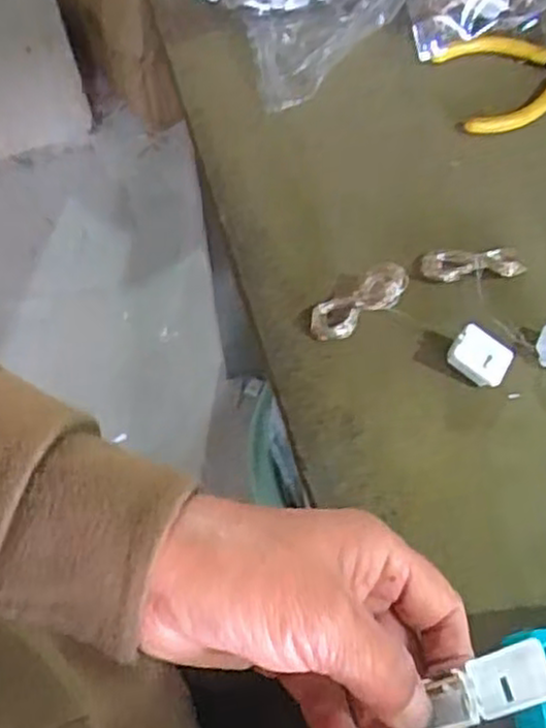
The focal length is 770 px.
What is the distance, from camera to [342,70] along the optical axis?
44.1 centimetres

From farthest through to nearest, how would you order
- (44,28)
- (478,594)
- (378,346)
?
1. (44,28)
2. (378,346)
3. (478,594)

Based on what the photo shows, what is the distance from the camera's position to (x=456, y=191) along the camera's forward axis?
0.413 metres

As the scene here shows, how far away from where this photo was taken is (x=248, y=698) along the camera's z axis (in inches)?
19.69

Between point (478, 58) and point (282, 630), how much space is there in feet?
1.147

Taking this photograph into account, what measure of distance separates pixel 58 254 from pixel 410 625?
3.418ft

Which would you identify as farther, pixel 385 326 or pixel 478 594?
pixel 385 326

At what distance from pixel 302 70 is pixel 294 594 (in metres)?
0.309

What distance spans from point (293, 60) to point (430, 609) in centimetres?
31.0

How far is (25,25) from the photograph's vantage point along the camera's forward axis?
104.1 centimetres

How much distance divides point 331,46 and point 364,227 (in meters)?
0.114

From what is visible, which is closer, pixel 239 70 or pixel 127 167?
pixel 239 70

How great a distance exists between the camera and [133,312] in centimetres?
118.2

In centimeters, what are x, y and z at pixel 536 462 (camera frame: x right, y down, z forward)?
(12.2, 4.5, 35.2)

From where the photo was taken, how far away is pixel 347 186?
41.8cm

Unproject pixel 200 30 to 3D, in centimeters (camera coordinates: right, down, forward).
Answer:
(-4.1, -19.0, 45.1)

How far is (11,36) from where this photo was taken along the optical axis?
3.449 ft

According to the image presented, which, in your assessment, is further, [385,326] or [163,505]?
[385,326]

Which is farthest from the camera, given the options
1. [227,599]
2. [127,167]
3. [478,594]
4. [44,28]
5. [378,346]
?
[127,167]

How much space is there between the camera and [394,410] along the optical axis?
1.177ft

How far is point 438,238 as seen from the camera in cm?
39.9

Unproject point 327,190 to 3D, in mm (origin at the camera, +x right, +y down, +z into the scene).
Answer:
(29, -92, 416)

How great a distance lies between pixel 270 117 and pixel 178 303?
0.748 meters
